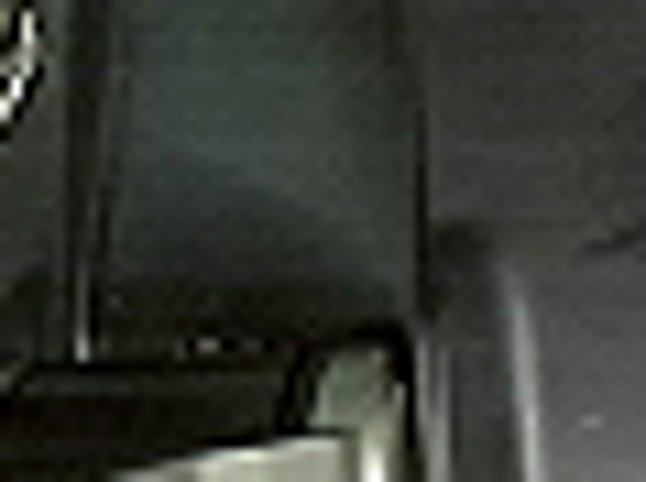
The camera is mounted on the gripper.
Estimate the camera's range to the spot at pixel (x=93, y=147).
51.0 cm
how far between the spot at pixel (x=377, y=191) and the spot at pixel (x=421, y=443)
10.0 cm
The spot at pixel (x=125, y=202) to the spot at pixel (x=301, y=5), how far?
12.5 cm
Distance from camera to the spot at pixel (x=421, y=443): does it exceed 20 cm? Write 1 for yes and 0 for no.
1
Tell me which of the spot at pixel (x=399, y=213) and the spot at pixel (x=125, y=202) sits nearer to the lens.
The spot at pixel (x=399, y=213)
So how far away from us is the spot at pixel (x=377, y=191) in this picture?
39.9 cm
